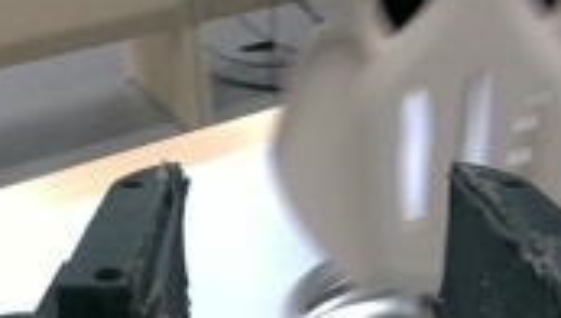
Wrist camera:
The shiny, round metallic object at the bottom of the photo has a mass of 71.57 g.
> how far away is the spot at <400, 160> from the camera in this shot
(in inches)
9.5 in
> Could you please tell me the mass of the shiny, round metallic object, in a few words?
71.57 g
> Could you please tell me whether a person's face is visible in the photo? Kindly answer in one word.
No
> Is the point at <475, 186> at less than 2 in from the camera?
No
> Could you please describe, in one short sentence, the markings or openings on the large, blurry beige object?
It has long, upright slot-like marks with a column of short, light bars to their right.
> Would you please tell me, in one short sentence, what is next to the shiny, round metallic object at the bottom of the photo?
A large, blurry beige object is next to it.
